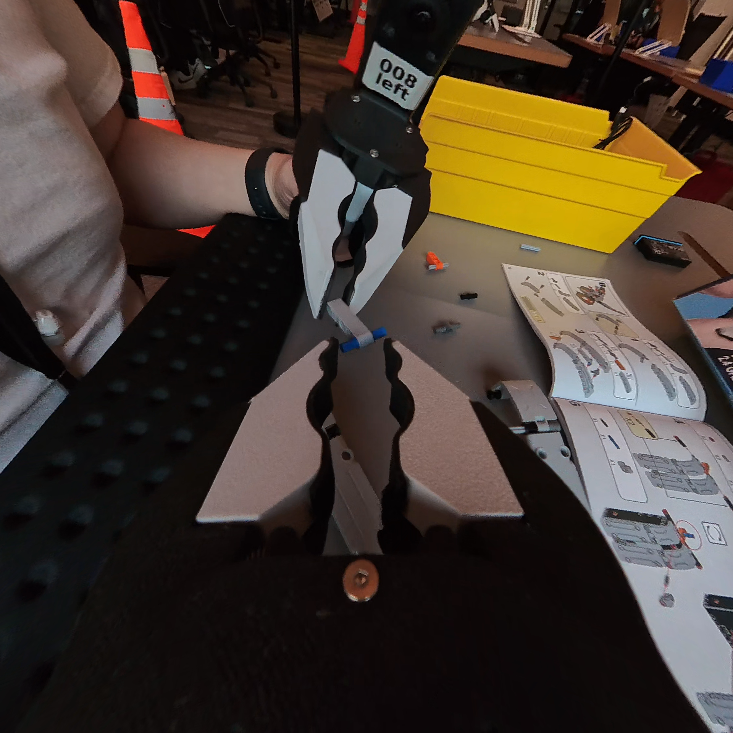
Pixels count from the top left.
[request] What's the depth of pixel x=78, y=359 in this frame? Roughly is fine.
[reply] 19 cm
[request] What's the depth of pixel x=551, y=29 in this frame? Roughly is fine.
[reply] 441 cm
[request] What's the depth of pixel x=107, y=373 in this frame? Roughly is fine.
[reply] 18 cm
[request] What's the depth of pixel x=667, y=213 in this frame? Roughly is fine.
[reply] 51 cm
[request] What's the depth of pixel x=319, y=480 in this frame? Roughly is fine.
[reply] 7 cm
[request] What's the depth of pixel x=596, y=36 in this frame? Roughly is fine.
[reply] 302 cm
